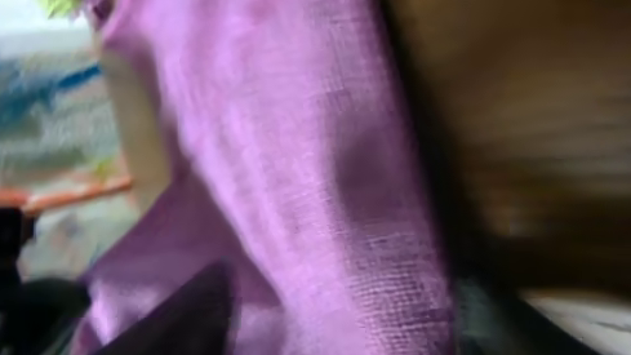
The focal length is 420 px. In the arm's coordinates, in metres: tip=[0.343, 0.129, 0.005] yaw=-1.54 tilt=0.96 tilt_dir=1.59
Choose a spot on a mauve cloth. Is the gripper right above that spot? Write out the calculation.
Mauve cloth: at (243, 26)
Where the gripper would land: (381, 267)
Offset right in the picture ≈ -0.094 m
Offset up in the picture ≈ 0.044 m
Picture right, in the arm's axes = (cos(yaw), sin(yaw)) = (cos(-1.54), sin(-1.54)) = (0.031, -1.000)
Picture up, in the arm's axes = (-sin(yaw), cos(yaw)) = (1.000, 0.031)
Move = offset right × picture right + offset up × picture up = -0.094 × (0.031, -1.000) + 0.044 × (1.000, 0.031) = (0.041, 0.095) m
Target = tip + move = (0.343, 0.129) + (0.041, 0.095) = (0.384, 0.224) m
Distance to move = √(0.041² + 0.095²) = 0.103 m
Lined up (within 0.02 m)? 0.103 ≥ 0.02, so no
